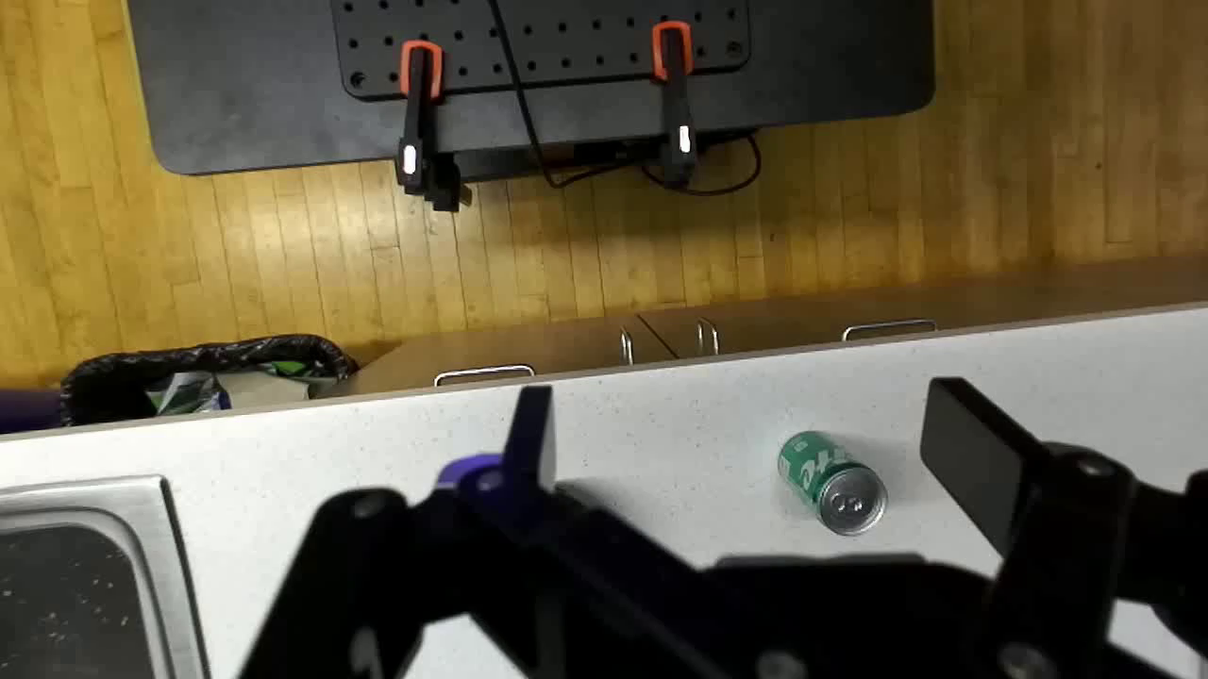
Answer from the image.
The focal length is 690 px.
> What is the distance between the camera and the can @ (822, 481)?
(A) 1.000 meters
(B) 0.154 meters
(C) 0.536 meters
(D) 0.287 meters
(C)
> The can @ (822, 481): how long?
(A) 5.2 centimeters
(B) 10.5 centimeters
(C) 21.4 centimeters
(B)
